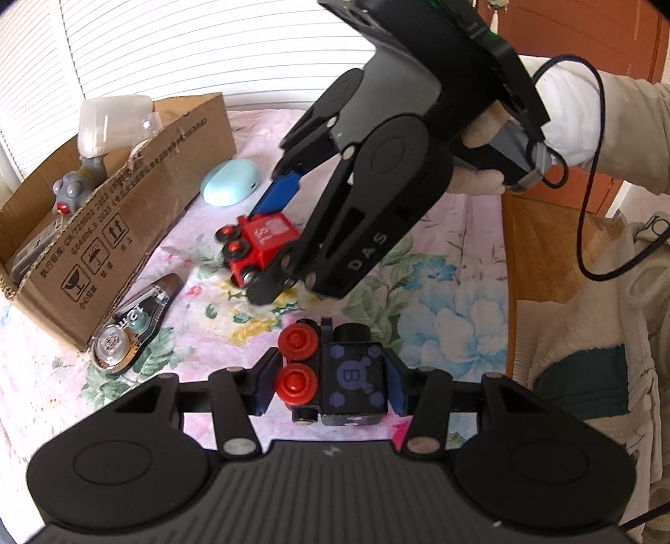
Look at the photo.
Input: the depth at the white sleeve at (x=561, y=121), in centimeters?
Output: roughly 14.5cm
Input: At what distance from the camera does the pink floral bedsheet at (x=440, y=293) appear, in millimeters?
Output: roughly 186mm
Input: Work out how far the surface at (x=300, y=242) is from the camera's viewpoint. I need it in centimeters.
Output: roughly 14.7cm
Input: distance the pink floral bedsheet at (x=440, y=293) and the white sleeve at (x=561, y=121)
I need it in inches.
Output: roughly 5.9in
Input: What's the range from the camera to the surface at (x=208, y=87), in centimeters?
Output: roughly 47.5cm
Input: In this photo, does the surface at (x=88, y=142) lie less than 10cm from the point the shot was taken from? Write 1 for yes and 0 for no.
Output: 0
